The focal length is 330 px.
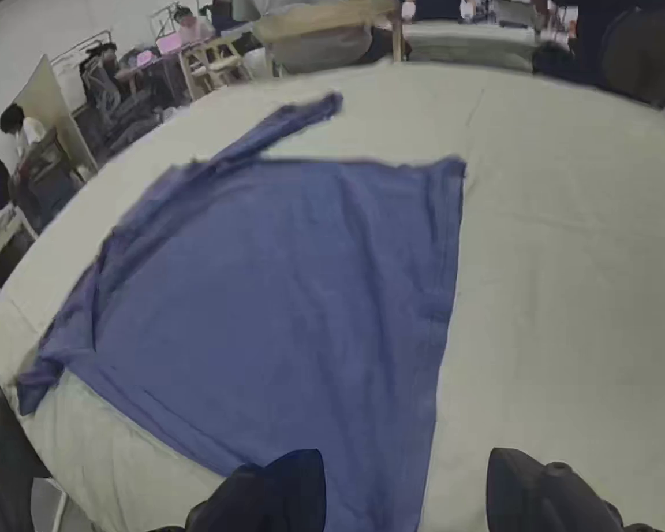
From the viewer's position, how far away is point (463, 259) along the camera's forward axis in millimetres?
287

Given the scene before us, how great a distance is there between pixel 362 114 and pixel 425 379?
53.6 cm

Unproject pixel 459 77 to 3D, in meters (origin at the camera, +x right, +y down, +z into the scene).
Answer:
(0.301, -0.512, 0.737)

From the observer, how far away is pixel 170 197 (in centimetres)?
52.1

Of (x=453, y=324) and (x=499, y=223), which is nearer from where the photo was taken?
(x=453, y=324)

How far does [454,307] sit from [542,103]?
23.97 inches

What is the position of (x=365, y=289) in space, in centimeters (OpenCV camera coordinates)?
(2.9, 2.1, 28.6)

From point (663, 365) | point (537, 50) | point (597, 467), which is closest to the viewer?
point (597, 467)

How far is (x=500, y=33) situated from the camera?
1.477m

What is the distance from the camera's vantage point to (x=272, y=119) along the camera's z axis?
0.621 m

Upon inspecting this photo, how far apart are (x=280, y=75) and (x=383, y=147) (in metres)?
1.017

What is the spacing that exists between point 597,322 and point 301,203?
1.138ft

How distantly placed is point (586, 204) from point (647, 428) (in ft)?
0.904

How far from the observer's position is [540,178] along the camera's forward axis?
0.358 meters

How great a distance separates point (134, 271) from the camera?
40.9cm

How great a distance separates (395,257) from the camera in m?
0.306

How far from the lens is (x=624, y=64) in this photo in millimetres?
717

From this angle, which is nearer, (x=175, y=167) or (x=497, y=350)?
(x=497, y=350)

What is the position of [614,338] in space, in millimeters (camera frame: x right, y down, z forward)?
(226, 53, 191)

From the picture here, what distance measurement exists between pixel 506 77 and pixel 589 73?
571 millimetres

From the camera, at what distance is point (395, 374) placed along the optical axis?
219 mm

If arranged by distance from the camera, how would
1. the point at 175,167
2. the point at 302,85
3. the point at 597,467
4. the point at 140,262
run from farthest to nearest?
1. the point at 302,85
2. the point at 175,167
3. the point at 140,262
4. the point at 597,467

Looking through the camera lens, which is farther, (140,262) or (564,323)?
(140,262)
